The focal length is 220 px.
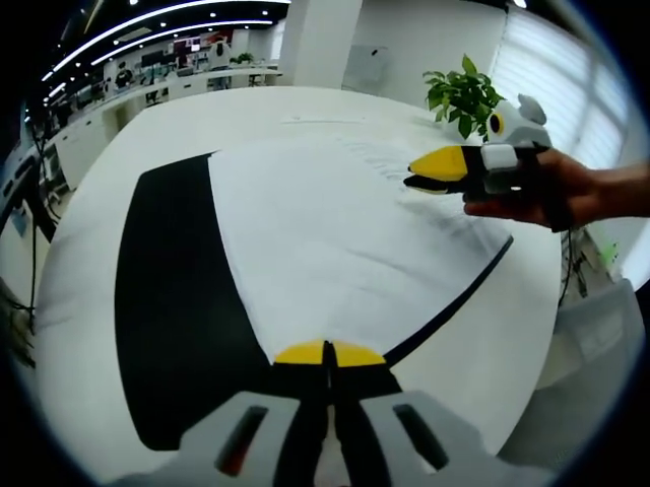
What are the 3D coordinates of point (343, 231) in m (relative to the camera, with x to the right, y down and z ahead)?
(0.014, -0.010, 0.186)

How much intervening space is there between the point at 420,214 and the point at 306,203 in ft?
0.415

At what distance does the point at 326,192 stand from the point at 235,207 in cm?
9.5

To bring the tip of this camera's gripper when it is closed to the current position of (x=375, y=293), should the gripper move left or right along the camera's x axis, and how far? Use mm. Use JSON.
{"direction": "right", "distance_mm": 31}

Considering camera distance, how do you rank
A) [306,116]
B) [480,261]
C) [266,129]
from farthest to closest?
1. [306,116]
2. [266,129]
3. [480,261]

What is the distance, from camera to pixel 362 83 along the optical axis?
105.22 inches

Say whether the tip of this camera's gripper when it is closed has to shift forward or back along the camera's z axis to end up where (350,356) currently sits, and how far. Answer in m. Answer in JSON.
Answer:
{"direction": "back", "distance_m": 0.025}

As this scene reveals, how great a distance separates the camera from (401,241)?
0.615 feet

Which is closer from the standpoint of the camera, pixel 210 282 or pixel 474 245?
pixel 210 282

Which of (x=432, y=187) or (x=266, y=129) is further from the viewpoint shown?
(x=266, y=129)

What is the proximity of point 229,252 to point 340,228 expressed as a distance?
9.7 centimetres

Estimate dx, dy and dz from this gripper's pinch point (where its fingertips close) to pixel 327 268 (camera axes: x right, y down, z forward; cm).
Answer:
(-0.3, -4.0, 4.3)

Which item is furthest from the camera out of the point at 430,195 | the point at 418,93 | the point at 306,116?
the point at 418,93

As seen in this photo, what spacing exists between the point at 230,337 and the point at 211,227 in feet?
0.329

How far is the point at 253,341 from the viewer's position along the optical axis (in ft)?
0.383

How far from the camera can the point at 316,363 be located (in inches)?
3.33

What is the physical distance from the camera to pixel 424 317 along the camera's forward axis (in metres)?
0.139

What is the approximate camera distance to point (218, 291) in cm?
13.3

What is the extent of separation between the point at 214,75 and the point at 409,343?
2395 millimetres

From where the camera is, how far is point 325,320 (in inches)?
5.18

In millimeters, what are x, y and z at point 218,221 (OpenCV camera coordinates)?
(-98, -20, 175)

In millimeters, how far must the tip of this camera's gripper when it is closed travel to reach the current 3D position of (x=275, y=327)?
37

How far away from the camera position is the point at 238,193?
0.666ft

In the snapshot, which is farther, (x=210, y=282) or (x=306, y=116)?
(x=306, y=116)

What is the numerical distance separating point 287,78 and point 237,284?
2994mm

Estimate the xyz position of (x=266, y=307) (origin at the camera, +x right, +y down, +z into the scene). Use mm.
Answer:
(-39, 42, 131)

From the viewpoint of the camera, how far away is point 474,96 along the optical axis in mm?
538
